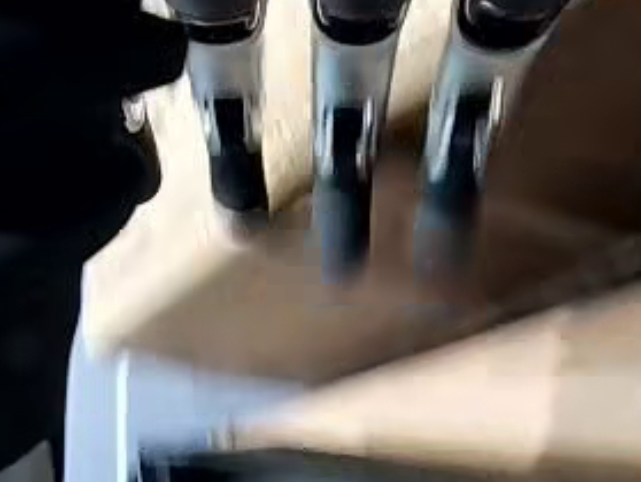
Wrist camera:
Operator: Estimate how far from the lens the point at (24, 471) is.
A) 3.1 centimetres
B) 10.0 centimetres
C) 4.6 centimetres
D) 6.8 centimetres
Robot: D
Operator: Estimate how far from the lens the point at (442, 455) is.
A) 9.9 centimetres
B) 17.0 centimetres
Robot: B
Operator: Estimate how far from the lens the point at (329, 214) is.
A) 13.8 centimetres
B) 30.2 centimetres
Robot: A
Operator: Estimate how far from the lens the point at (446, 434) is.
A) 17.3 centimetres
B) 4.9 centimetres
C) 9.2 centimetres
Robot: A
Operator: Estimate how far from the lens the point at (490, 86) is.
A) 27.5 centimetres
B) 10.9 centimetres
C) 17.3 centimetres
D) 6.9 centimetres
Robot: B
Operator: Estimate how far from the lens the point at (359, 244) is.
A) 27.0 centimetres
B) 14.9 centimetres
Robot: B
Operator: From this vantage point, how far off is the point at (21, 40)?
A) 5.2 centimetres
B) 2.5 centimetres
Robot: A
